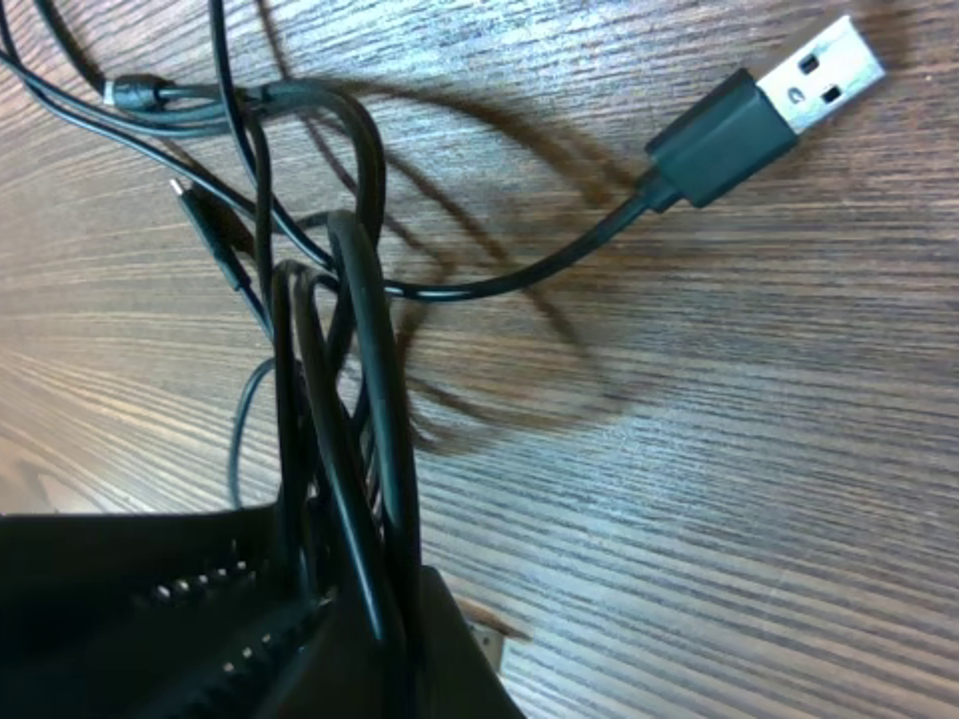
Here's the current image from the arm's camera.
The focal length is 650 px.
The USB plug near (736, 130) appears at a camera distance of 10 cm.
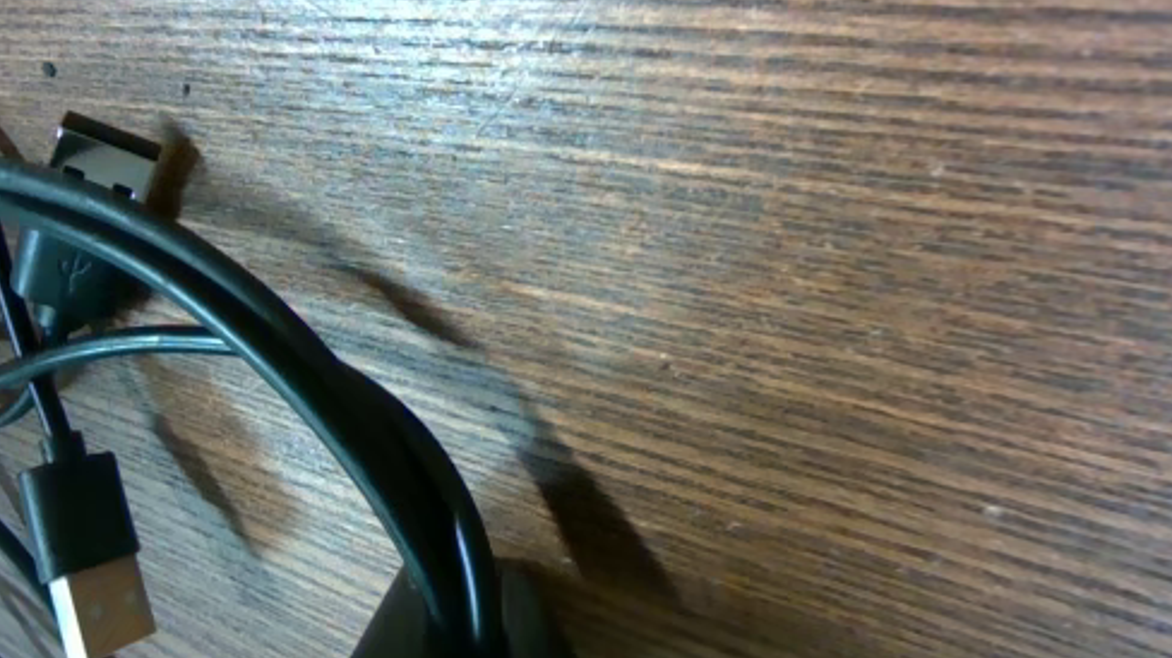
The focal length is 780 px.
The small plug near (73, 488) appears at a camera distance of 12 cm.
